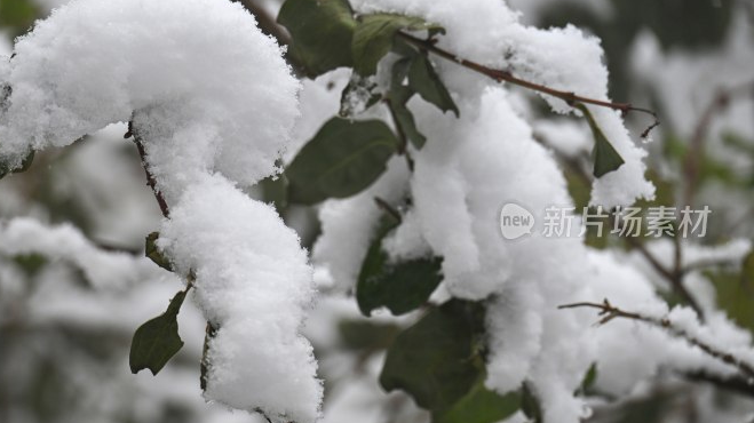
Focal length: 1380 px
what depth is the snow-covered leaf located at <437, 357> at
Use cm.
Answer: 47.8
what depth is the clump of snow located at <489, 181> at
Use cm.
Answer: 48.3
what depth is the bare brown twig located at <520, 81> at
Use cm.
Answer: 43.8
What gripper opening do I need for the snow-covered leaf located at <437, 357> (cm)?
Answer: 3.1
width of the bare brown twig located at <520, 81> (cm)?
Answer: 0.2
